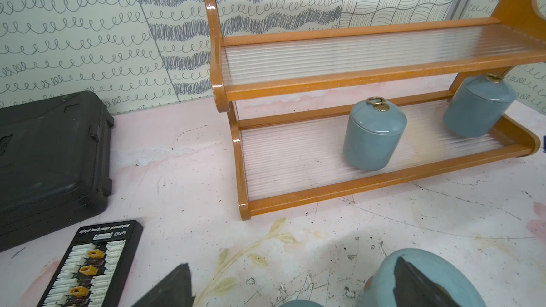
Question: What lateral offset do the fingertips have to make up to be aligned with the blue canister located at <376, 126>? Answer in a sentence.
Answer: Measured left/right from the fingertips, the blue canister located at <376, 126> sits 10.7 cm to the right.

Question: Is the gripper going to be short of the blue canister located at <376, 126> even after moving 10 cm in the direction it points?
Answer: yes

